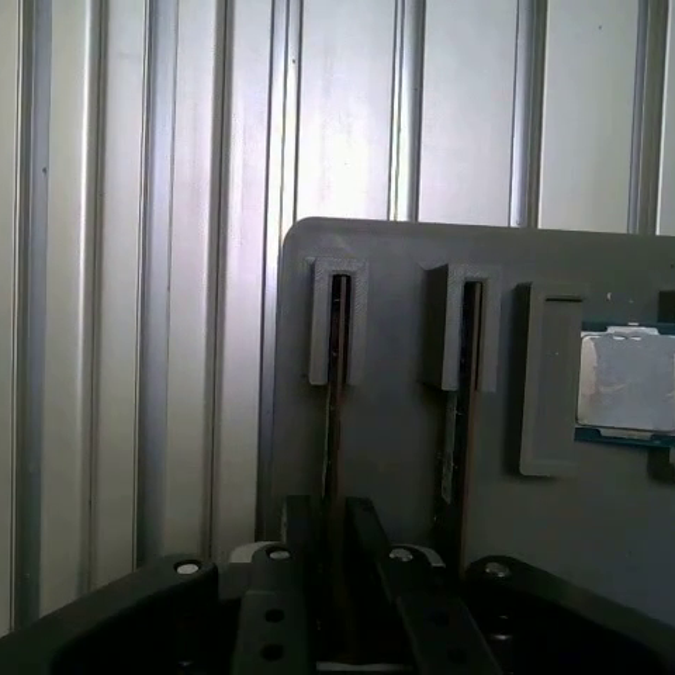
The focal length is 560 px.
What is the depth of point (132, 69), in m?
0.175
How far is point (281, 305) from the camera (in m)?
0.172
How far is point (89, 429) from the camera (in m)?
0.179
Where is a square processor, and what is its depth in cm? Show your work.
Pixel: (640, 369)
Endpoints: (636, 443), (642, 326)
Span in the image = sqrt((642 - 636)^2 + (443 - 326)^2) = 117 px
Actual span ≈ 3.6 cm
Depth = focal length * actual span / span in the image = 560 * 3.6 / 117 = 17.2 cm
